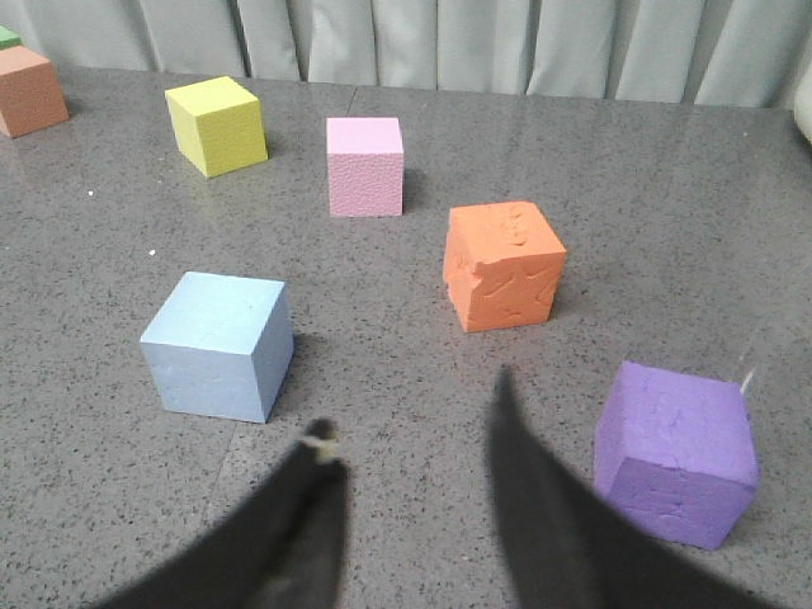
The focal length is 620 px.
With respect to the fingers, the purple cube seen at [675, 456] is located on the right.
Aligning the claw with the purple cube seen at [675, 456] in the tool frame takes 11.8 cm to the right and 9.7 cm down.
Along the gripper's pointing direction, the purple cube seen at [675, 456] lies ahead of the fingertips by 14.0 cm.
